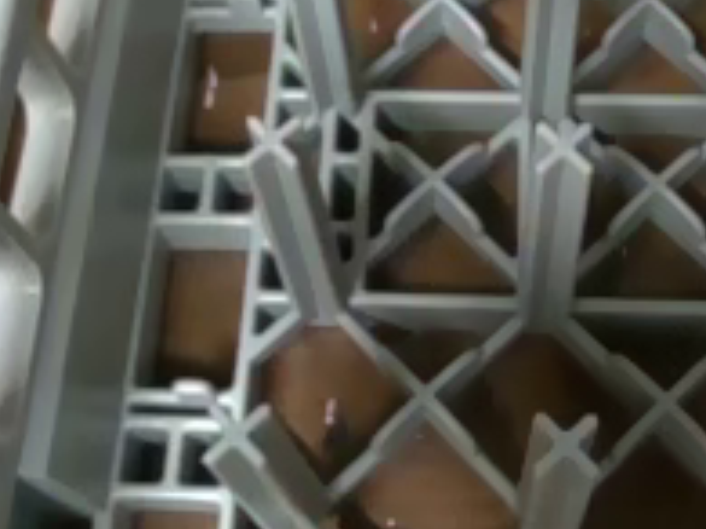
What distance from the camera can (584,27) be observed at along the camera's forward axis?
1.022 ft

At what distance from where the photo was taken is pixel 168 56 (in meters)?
0.307

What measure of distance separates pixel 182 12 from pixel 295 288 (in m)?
0.094

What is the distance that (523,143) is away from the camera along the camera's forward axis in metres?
0.297

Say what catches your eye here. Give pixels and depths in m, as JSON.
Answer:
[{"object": "grey rack", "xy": [38, 291], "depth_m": 0.239}]

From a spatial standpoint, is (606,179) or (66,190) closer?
(66,190)

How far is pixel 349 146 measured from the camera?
0.306 m

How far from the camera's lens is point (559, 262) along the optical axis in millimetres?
246

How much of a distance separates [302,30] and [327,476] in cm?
10.4

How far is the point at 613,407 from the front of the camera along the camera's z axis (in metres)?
0.275

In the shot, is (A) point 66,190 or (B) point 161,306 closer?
(A) point 66,190

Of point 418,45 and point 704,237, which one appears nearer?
point 704,237

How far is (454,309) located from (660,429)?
5.5cm

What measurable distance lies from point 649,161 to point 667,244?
0.078 feet

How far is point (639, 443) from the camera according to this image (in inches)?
10.73

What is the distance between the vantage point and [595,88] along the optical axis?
30.7 cm

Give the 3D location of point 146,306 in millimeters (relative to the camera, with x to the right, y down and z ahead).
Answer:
(-49, 10, 289)

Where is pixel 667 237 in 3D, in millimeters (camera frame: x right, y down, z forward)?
(78, -7, 287)
